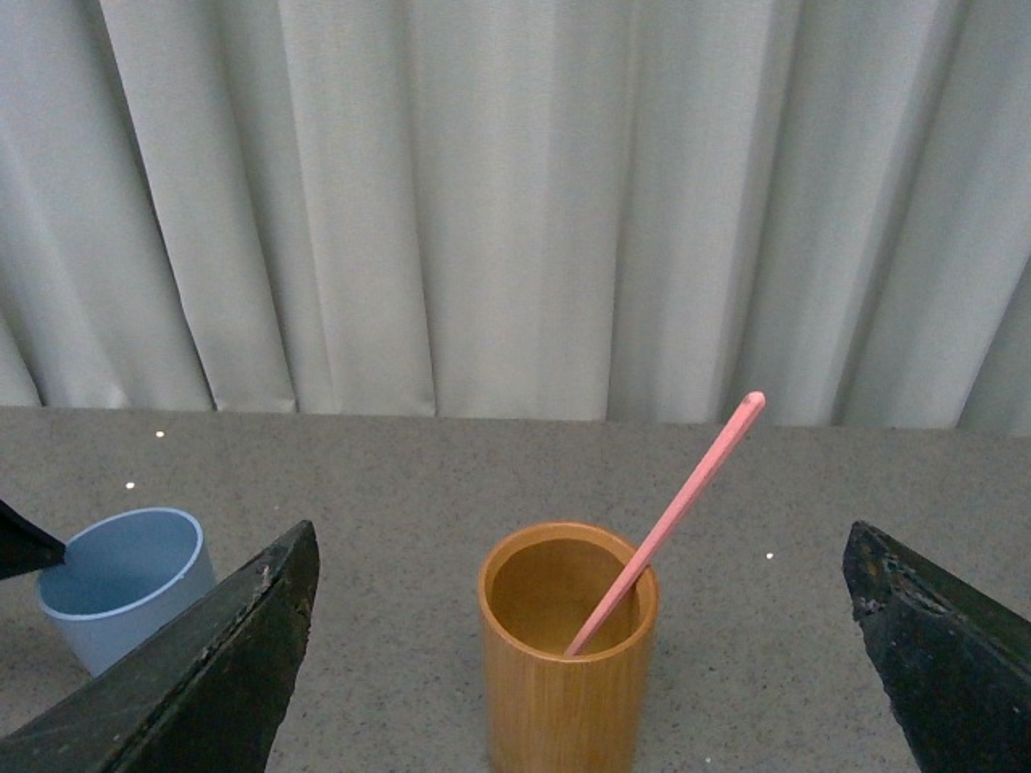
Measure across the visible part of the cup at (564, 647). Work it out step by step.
True span ≈ 7.4 cm
Edges: (484, 647), (651, 647)
Apparent span = 651 − 484 = 167 px
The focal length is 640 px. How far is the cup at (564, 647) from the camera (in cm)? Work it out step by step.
Depth = focal length × true span ÷ apparent span = 640 × 7.4 ÷ 167 = 28.4 cm
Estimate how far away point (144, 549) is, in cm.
37.3
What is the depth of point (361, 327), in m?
0.587
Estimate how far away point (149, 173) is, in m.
0.511
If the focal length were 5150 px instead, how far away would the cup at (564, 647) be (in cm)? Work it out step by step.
Depth = focal length × true span ÷ apparent span = 5150 × 7.4 ÷ 167 = 228.2 cm
